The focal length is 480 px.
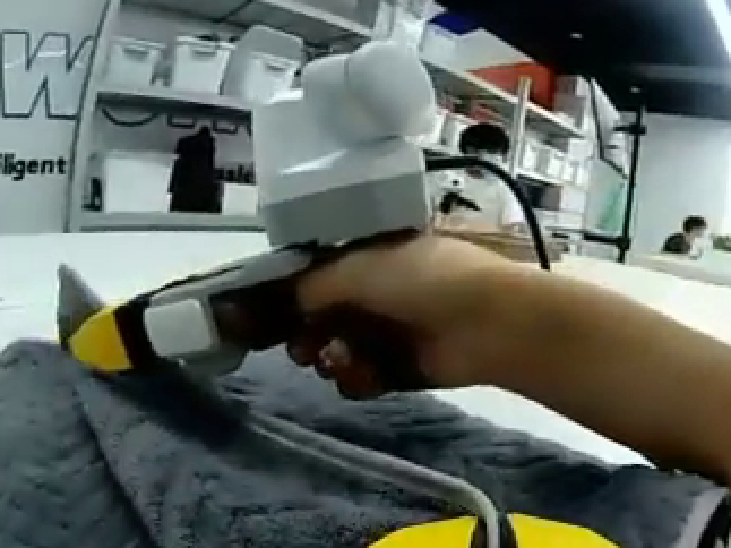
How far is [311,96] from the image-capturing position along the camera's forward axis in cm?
16.8

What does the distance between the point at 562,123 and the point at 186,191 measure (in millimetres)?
3523

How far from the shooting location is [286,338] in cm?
18.6

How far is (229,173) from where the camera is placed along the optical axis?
3.071 meters

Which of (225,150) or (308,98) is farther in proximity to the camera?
(225,150)

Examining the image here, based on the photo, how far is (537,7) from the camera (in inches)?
150.56

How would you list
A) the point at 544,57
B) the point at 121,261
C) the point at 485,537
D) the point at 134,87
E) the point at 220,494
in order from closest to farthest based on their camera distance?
the point at 485,537, the point at 220,494, the point at 121,261, the point at 134,87, the point at 544,57

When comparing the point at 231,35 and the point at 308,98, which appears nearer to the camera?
the point at 308,98

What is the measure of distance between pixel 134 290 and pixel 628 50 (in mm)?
5256

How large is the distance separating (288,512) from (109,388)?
0.120 meters

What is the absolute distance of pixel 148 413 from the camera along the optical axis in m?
0.195

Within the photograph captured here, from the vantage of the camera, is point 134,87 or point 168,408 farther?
point 134,87

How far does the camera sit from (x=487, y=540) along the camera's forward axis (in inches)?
3.88

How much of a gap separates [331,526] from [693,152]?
610.8 cm

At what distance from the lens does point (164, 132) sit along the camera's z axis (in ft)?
9.515

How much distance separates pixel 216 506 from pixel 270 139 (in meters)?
0.132

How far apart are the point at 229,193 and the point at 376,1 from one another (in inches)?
58.39

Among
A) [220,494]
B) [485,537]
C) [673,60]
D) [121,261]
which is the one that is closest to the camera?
[485,537]

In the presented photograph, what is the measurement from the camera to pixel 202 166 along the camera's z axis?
8.799 ft

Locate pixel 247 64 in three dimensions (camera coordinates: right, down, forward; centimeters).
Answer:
(-65.6, -106.3, 226.9)

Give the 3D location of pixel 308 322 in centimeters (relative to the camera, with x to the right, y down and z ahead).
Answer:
(-2.2, 1.8, 18.4)

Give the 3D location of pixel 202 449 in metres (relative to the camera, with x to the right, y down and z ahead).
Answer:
(-0.069, 0.067, 0.176)

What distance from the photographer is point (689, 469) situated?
0.139 meters
